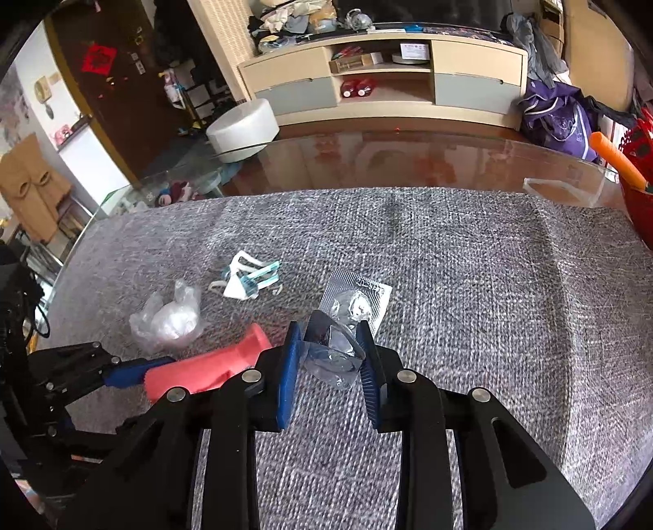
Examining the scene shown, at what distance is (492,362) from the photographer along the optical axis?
0.381ft

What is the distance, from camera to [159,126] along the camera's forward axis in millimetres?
1595

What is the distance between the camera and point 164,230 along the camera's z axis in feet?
0.886

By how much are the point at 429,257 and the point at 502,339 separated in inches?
2.99

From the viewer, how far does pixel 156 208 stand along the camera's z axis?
315 mm

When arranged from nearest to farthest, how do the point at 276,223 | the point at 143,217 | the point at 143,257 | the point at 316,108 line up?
the point at 276,223, the point at 143,257, the point at 143,217, the point at 316,108

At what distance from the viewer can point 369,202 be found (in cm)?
20.8

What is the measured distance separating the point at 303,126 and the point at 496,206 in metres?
1.306

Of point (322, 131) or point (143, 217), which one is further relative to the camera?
point (322, 131)

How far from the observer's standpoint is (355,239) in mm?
189

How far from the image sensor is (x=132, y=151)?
52.84 inches

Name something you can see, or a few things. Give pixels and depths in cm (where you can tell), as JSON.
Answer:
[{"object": "foil blister pack", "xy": [351, 302]}, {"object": "red plastic horn", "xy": [212, 369], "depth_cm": 12.7}, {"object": "red openwork basket", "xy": [637, 192]}, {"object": "grey-clothed tabletop", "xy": [490, 306], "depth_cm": 13.5}]

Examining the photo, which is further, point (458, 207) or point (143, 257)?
point (143, 257)

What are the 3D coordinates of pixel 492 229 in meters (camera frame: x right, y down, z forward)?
(0.131, -0.031, 0.165)

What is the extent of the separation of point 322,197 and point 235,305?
0.121 m

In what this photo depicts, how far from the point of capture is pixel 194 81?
52.54 inches

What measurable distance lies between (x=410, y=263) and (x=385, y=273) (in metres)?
0.019

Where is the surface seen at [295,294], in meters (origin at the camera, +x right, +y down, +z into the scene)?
(-0.021, 0.018, 0.174)
